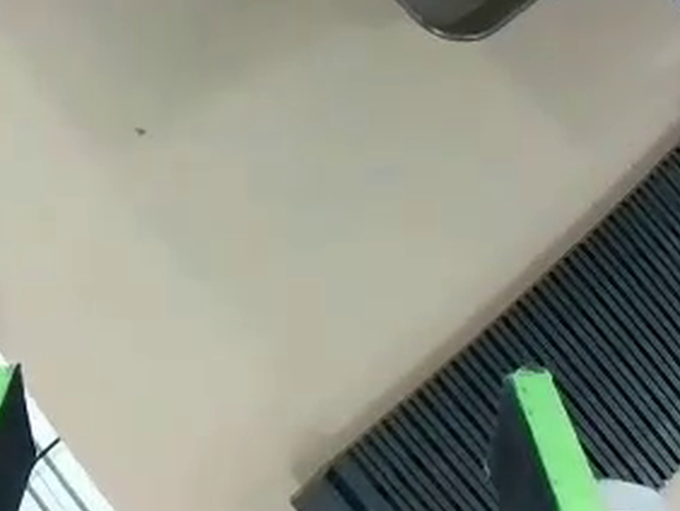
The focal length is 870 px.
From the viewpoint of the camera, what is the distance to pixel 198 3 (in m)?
0.637

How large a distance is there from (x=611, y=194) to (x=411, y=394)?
0.213 metres

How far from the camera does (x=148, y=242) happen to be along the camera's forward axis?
2.020 ft

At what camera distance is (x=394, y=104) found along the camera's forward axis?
63.8 centimetres

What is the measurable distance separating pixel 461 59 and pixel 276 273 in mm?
215

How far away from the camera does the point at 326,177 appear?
628mm

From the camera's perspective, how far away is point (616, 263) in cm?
61.1

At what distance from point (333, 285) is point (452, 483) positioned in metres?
0.164

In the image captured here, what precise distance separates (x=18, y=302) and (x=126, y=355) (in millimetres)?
91

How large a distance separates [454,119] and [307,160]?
0.377 feet

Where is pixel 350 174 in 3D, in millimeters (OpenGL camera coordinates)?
(8, 59, -629)

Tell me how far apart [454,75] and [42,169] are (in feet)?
1.050

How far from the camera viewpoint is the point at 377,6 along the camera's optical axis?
646 mm

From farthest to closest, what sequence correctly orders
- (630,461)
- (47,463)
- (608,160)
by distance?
1. (47,463)
2. (608,160)
3. (630,461)

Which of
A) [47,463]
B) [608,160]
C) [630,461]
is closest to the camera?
[630,461]

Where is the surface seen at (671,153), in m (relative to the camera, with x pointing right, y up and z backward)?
(0.253, 0.072, -0.622)

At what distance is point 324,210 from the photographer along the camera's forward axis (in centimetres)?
62.5

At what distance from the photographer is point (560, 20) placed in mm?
653

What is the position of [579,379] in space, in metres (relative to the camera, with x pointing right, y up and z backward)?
(0.172, -0.091, -0.601)

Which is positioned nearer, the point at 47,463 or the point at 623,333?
the point at 623,333

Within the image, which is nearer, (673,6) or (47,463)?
(673,6)

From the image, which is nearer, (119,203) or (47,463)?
(119,203)

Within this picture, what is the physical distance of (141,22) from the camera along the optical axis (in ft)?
2.076
